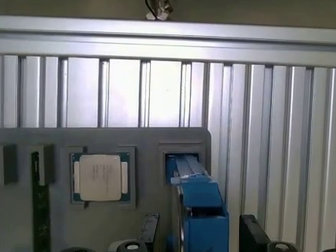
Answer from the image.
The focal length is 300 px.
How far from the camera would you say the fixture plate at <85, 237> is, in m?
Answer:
Roughly 0.288 meters from the viewpoint.
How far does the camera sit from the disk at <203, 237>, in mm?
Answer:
Close to 132 millimeters.
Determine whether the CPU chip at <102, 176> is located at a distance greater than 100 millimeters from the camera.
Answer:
yes
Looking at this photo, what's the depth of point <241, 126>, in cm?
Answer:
That's 29.1 centimeters.
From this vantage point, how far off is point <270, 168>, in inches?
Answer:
Estimated at 11.5 inches.
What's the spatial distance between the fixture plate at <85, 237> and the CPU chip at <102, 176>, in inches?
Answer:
~2.6 inches
